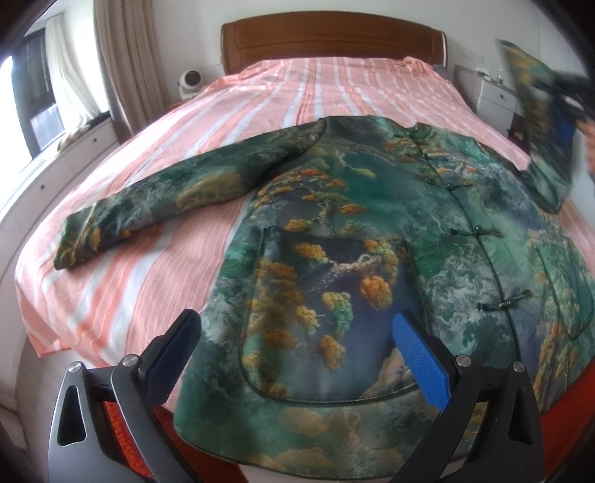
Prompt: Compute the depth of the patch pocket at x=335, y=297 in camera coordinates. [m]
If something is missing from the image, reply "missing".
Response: 0.173

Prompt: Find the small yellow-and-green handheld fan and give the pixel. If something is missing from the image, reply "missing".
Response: missing

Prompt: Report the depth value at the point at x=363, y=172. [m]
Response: 0.288

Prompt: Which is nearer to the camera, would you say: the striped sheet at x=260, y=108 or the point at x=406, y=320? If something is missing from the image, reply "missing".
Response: point at x=406, y=320

